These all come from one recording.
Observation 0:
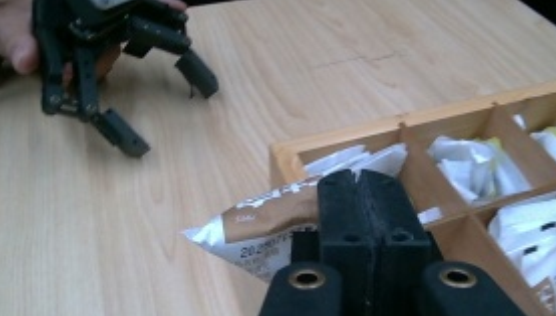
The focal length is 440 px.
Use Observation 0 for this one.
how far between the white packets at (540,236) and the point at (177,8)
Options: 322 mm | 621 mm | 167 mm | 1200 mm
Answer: 322 mm
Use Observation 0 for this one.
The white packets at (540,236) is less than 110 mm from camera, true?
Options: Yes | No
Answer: No
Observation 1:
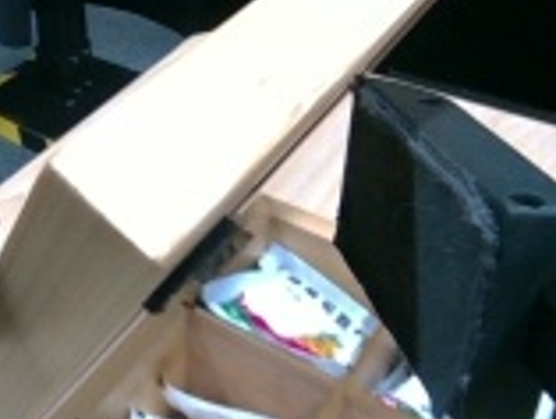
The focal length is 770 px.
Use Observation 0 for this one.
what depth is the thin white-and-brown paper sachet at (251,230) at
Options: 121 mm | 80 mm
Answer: 121 mm
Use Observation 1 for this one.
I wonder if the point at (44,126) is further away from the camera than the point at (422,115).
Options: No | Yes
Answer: Yes
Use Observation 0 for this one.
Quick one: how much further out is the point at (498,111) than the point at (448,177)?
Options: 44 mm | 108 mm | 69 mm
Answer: 44 mm
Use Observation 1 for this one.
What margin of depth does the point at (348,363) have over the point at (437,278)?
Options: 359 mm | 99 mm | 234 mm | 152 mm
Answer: 234 mm
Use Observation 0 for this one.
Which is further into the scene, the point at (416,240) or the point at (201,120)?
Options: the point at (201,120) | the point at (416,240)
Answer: the point at (201,120)
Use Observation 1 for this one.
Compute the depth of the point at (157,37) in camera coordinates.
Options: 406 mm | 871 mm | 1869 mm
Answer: 1869 mm
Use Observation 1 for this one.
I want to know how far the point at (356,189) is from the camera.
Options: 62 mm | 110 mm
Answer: 110 mm
